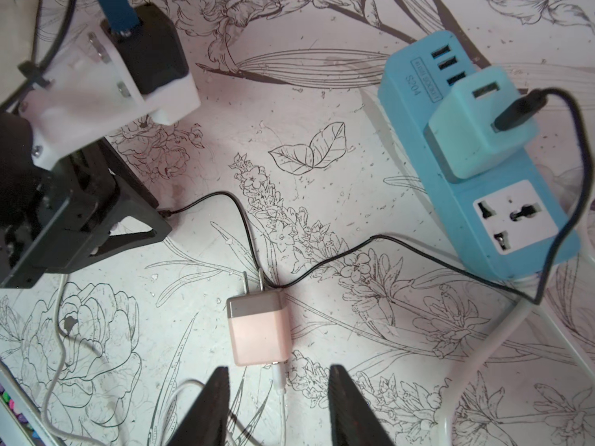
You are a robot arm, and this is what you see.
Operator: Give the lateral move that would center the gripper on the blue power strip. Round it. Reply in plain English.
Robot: Centering the tool tip on the blue power strip calls for a sideways translation of 0.14 metres to the right.
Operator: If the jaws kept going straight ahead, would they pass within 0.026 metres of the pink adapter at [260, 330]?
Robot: No
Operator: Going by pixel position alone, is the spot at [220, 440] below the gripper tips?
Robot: Yes.
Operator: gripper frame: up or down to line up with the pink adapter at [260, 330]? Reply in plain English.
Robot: In the end effector's frame, the vertical direction toward the pink adapter at [260, 330] is down.
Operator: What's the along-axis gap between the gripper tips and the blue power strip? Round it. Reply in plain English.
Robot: The forward offset of the blue power strip from the gripper's fingertips along the gripper's pointing direction is 0.08 metres.
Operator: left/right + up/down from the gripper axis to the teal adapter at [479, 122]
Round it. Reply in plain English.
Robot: Aligning the claw with the teal adapter at [479, 122] in the gripper's own frame takes 0.10 metres to the right and 0.07 metres up.
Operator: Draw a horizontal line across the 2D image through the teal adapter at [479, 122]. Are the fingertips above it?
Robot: No.
